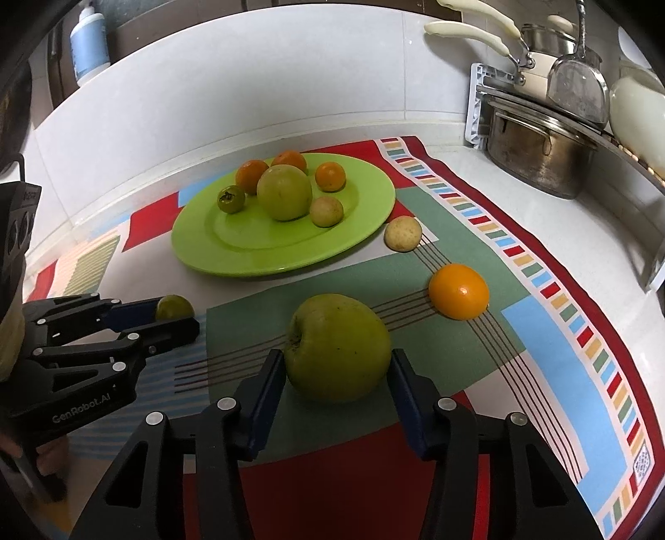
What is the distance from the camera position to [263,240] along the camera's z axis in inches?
8.10

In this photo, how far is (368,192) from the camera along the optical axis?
22.8cm

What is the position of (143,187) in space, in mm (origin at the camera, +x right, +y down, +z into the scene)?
(-277, -141, 270)

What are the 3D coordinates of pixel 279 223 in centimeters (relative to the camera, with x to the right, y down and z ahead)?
(-5.1, -5.5, 22.0)

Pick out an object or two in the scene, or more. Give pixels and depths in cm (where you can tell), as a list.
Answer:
- plate [248,262]: 17.1 cm
- tan round fruit [402,233]: 17.8 cm
- blue-capped bottle [90,39]
- large yellow-green fruit [284,192]: 19.5 cm
- orange [458,291]: 13.2 cm
- green apple [338,344]: 9.4 cm

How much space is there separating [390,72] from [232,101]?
9.16 inches

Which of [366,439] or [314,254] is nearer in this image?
[366,439]

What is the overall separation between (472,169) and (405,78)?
0.177 metres

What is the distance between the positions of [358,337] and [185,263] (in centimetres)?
15.1

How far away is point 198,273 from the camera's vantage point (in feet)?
0.635

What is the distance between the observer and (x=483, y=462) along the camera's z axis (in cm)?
8.8

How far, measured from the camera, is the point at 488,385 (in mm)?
115

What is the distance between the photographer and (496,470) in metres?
0.052

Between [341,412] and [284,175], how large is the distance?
17.9 centimetres

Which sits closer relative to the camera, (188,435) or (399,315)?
(188,435)

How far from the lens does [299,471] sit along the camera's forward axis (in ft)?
0.315

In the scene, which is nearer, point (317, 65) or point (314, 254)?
point (314, 254)

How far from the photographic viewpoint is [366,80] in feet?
0.922
